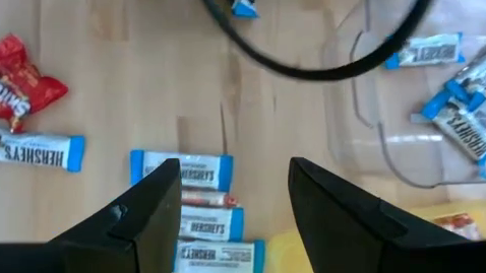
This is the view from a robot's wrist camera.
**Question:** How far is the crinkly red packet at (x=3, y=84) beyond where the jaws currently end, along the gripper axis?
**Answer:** About 19.4 centimeters

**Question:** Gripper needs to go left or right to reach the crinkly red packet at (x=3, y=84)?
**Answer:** Left

